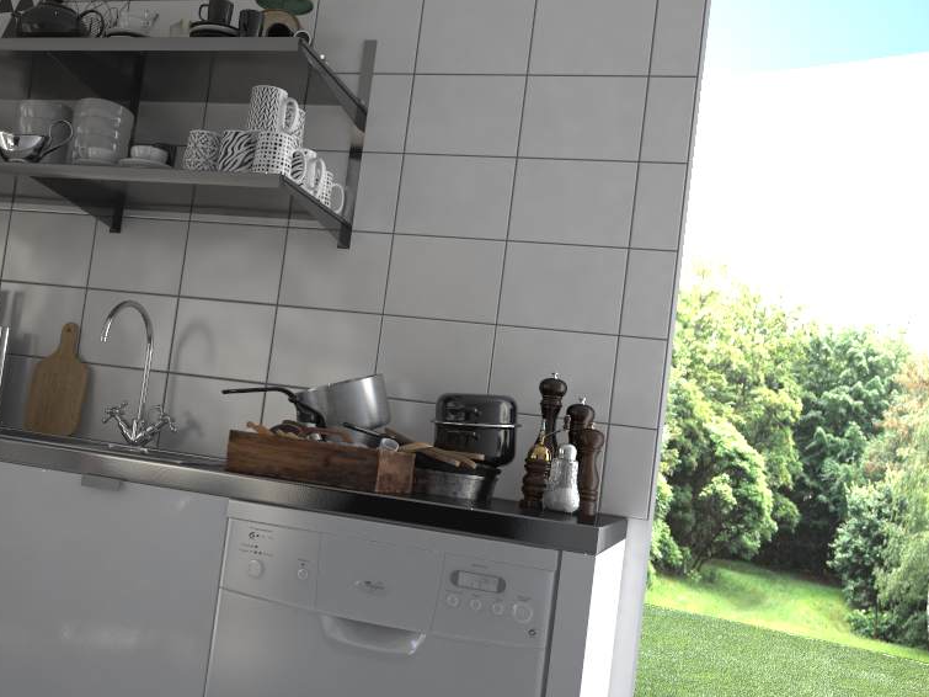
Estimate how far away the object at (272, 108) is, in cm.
231.6
